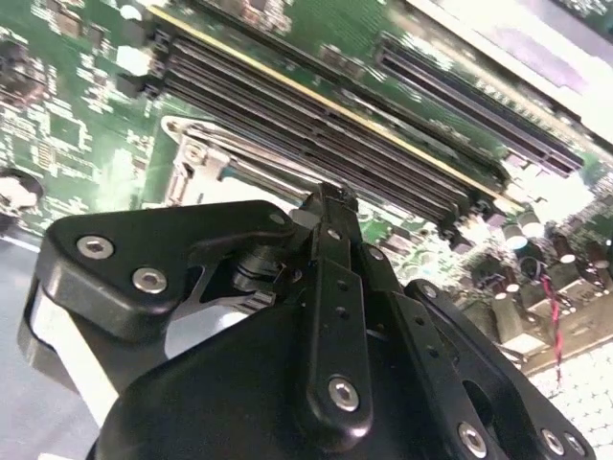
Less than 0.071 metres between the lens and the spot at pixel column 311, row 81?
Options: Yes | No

No

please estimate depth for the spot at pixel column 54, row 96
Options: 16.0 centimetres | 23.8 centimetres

16.0 centimetres

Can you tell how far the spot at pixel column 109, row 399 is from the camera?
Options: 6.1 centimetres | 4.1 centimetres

6.1 centimetres

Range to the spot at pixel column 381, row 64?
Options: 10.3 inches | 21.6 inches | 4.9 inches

4.9 inches

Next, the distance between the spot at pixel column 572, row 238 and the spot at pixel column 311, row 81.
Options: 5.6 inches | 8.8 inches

5.6 inches

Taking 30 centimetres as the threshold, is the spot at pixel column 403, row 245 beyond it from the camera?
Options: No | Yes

No

